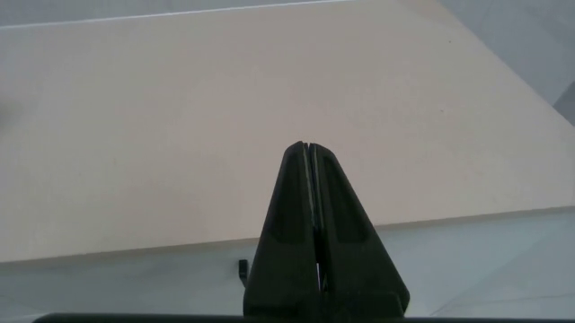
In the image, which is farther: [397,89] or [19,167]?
[397,89]

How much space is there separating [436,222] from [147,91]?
17.50 inches

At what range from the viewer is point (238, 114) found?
1.394ft

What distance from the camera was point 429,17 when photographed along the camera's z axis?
0.596m

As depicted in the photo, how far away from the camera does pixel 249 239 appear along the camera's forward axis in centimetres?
31.2

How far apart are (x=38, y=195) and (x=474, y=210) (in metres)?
0.497

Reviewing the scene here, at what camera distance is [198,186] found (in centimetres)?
34.9

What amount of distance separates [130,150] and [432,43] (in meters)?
0.529

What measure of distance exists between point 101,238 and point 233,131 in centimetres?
19.7

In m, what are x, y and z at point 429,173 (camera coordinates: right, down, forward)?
(0.173, 0.015, 0.355)

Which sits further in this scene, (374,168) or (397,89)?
(397,89)

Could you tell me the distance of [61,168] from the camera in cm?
36.4

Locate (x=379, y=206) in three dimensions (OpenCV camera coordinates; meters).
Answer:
(0.104, 0.052, 0.330)

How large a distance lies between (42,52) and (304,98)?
19.75 inches

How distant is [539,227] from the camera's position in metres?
0.363

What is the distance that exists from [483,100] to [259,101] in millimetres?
330

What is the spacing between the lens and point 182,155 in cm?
37.8

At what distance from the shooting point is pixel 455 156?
1.212 ft

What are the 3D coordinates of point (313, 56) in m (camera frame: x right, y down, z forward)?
(0.047, -0.183, 0.516)

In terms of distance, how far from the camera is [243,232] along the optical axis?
12.36 inches

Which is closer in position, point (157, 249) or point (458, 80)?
point (157, 249)
